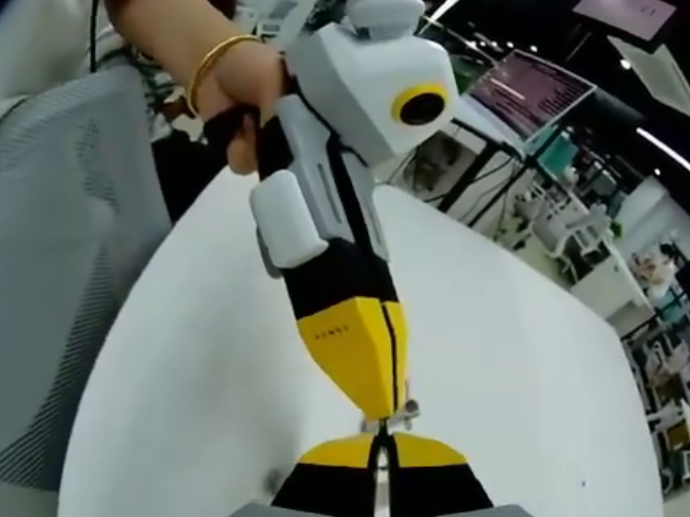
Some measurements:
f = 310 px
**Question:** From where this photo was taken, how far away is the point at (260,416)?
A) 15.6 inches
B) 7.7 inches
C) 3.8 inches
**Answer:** B)

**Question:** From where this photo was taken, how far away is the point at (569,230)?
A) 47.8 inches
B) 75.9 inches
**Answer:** B)

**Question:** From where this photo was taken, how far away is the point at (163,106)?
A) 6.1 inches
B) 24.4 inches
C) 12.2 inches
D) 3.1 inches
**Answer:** B)

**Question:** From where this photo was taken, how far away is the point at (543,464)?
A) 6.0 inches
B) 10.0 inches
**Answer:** B)

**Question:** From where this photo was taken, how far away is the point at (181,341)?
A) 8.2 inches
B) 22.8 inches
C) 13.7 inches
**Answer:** A)

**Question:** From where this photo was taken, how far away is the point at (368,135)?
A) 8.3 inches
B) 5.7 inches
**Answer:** B)

